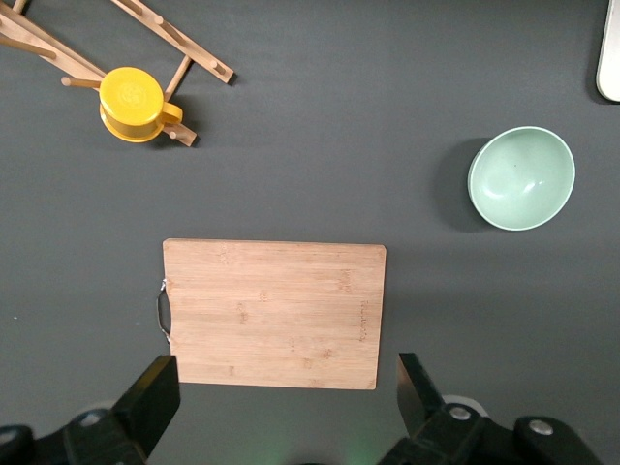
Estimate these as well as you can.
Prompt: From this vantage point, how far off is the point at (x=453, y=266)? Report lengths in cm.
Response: 56.5

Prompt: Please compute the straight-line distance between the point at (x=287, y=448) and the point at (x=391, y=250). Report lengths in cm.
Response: 39.1

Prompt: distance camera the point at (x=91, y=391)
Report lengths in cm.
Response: 63.0

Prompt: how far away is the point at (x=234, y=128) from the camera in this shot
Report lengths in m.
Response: 0.528

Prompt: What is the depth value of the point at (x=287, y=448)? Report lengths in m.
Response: 0.645

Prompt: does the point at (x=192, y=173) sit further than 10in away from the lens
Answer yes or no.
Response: Yes

